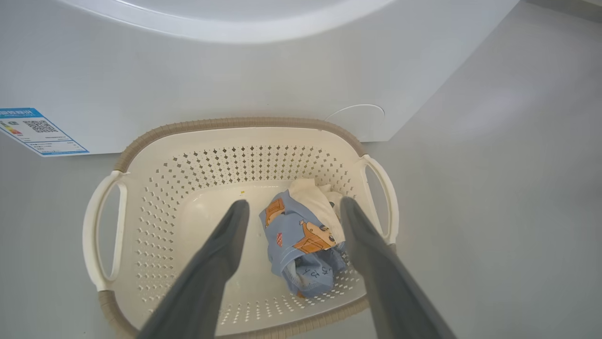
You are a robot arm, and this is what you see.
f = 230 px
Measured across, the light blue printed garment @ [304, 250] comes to 8.6 cm.
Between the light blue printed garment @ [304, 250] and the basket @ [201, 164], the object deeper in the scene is the basket.
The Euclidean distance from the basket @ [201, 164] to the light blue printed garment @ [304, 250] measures 19.0 cm.
